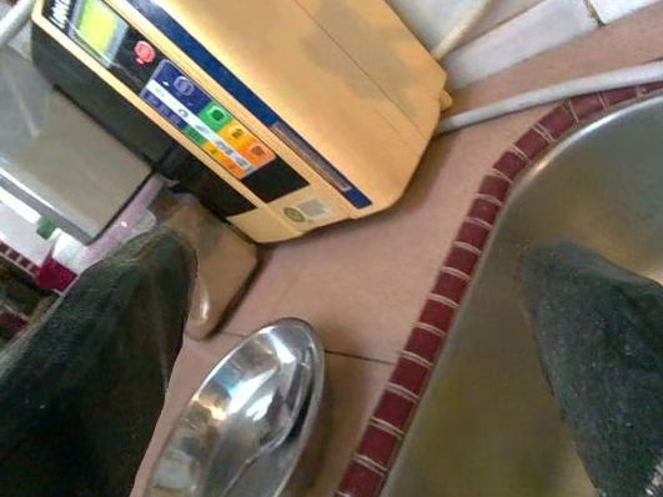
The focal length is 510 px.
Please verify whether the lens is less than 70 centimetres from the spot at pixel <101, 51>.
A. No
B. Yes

B. Yes

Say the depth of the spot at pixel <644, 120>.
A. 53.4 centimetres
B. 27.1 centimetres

B. 27.1 centimetres

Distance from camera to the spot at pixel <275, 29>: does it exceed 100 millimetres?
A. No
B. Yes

B. Yes

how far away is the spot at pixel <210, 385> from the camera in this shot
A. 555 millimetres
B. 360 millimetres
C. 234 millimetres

B. 360 millimetres

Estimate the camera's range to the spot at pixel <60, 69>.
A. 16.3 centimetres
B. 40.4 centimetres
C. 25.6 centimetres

B. 40.4 centimetres

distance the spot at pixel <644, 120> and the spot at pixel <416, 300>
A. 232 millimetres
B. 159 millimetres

B. 159 millimetres

